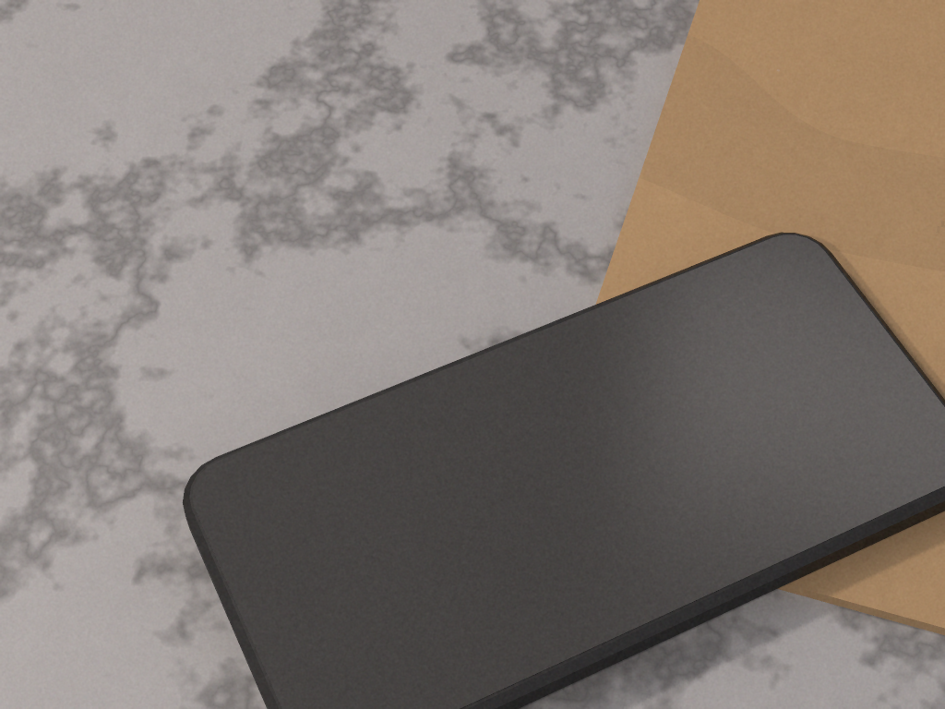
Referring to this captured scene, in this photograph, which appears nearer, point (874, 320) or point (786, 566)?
point (786, 566)

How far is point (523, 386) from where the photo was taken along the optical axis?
1.021ft

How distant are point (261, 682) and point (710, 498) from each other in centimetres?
8.8

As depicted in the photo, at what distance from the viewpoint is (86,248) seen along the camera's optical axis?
13.57 inches

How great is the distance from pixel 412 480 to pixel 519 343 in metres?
0.037

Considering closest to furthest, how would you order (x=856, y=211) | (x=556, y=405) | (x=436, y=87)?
(x=556, y=405) < (x=856, y=211) < (x=436, y=87)

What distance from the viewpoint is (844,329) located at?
318 mm

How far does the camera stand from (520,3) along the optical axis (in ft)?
1.267

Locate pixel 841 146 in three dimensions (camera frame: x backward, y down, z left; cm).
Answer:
(-35.6, -4.6, -8.2)

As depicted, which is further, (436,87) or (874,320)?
(436,87)

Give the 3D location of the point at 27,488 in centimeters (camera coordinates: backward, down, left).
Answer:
(-31.2, 2.6, 8.6)

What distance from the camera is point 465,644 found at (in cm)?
28.1

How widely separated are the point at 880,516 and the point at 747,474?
25 millimetres

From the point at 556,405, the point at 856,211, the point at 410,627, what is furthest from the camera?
the point at 856,211

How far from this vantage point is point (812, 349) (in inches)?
12.42

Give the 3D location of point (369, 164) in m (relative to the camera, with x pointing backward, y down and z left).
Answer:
(-0.358, -0.042, 0.023)

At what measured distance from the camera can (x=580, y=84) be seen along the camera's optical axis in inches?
14.60

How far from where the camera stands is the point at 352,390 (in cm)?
32.4

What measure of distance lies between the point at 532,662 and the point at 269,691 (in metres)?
0.046

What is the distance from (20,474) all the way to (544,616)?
0.107 meters

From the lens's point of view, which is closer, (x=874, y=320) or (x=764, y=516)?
(x=764, y=516)

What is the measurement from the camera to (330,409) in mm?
321
